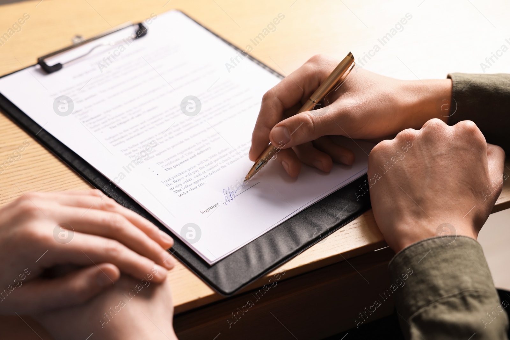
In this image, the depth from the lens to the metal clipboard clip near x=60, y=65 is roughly 536 mm.
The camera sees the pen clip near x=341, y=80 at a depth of 460 mm.
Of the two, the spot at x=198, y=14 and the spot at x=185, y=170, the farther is the spot at x=198, y=14.
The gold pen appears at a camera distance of 444 mm.
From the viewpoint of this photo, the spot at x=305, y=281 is 414 mm away.
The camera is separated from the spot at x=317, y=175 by 436 mm.
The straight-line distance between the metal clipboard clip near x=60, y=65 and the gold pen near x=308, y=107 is 260 mm.
